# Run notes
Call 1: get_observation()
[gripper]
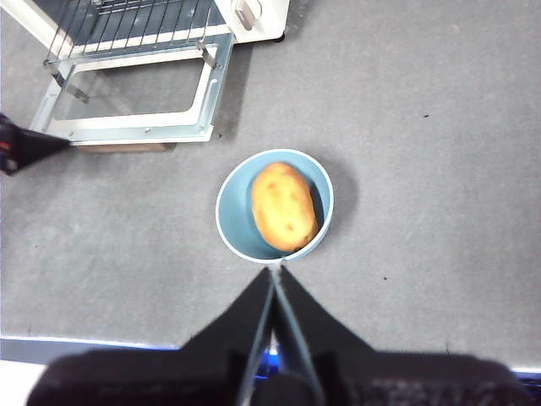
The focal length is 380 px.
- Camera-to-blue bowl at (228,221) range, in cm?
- Looking through the camera, the blue bowl at (228,221) is about 39.2 cm away.
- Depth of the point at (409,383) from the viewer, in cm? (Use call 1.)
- The depth of the point at (409,383) is 5.4 cm.
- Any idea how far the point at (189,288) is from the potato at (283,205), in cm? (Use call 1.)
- The potato at (283,205) lies at a distance from the point at (189,288) of about 15.2 cm.
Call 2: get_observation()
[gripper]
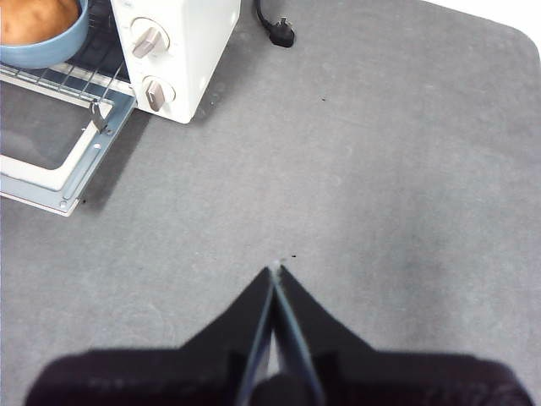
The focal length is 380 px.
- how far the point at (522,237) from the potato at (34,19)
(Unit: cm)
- The real-world distance between the point at (522,237) and the potato at (34,19) is approximately 62.8 cm.
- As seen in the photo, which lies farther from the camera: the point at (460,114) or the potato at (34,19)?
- Between the potato at (34,19) and the point at (460,114), the one that lies farther from the camera is the point at (460,114).
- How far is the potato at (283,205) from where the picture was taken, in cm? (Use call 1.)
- Measured from the camera, the potato at (283,205) is 36.4 cm away.
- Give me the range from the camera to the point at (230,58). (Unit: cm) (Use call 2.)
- The z-distance from the camera to the point at (230,58) is 56.5 cm.
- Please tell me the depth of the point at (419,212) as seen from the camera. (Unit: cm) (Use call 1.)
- Seen from the camera, the point at (419,212) lies at a depth of 38.4 cm.
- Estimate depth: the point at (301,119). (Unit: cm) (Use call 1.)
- From the look of it, the point at (301,119) is 46.8 cm from the camera.
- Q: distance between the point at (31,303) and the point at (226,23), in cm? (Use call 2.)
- Measured in 3D, the distance from the point at (31,303) to the point at (226,23) is 39.9 cm.
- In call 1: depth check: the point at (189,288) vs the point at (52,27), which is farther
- Ranking the point at (189,288) and the point at (52,27) by depth, the farther comes out as the point at (52,27).
